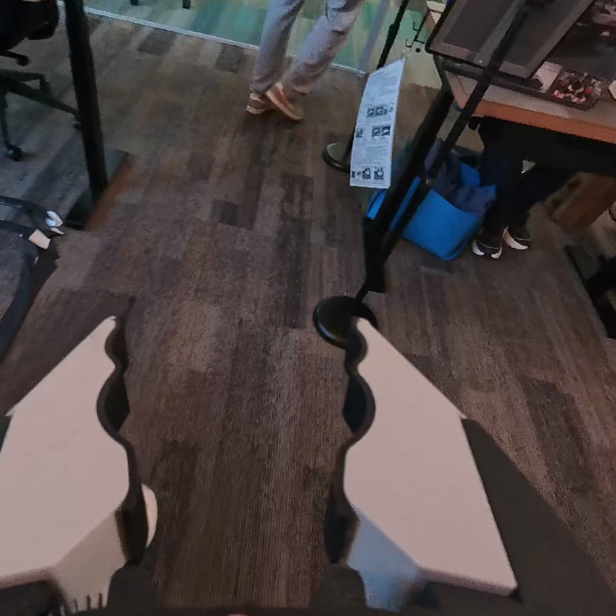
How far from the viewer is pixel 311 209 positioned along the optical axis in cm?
203.7

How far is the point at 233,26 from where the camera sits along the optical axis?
3.32m

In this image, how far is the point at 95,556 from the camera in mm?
57

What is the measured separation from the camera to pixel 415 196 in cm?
124.3

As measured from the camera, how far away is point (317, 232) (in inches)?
76.12

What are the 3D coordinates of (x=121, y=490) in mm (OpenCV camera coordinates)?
(-33, 32, 64)

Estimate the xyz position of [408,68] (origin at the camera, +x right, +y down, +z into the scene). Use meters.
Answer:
(0.711, -1.779, 3.539)

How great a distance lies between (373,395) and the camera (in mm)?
98

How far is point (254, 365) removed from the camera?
1.36m

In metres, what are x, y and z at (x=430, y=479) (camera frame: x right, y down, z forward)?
(0.022, 0.032, 0.077)

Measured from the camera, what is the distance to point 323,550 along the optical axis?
103.9cm

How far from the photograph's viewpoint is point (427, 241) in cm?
199.0
